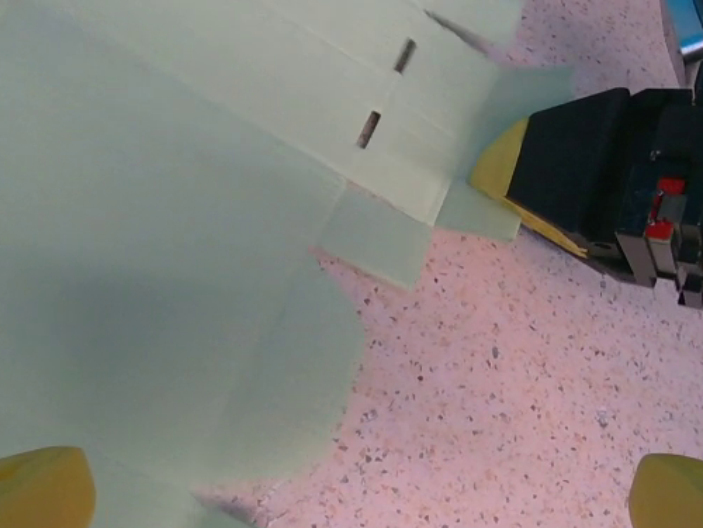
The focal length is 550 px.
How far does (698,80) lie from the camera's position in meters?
0.174

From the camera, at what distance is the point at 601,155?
203 mm

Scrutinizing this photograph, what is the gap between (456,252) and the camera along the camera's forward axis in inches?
10.05

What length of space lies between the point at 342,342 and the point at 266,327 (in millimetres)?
31

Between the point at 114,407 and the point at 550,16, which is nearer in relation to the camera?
the point at 114,407

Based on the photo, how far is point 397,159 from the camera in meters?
0.262

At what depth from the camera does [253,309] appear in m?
0.208

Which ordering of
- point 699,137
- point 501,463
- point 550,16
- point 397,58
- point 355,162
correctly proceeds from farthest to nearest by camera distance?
point 550,16 → point 397,58 → point 355,162 → point 501,463 → point 699,137

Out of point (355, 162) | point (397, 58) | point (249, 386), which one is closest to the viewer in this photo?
point (249, 386)

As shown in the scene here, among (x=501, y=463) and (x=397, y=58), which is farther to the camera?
(x=397, y=58)

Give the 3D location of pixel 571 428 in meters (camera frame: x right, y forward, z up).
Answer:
(0.100, 0.245, -0.075)

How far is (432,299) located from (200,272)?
3.92 inches

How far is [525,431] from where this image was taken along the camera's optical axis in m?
0.235

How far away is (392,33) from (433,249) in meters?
0.124

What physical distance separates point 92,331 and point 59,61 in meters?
0.109

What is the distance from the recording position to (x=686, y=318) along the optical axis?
0.302 metres

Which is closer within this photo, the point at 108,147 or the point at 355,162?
the point at 108,147

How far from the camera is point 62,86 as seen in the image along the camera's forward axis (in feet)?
0.689

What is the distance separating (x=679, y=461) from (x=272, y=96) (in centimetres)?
21.3

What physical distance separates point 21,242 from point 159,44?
0.104 meters

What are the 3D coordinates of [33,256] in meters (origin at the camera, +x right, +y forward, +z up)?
(-0.108, 0.184, 0.002)

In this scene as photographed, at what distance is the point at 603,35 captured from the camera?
374 millimetres

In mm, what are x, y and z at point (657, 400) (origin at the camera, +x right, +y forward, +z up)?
(154, 272, -69)
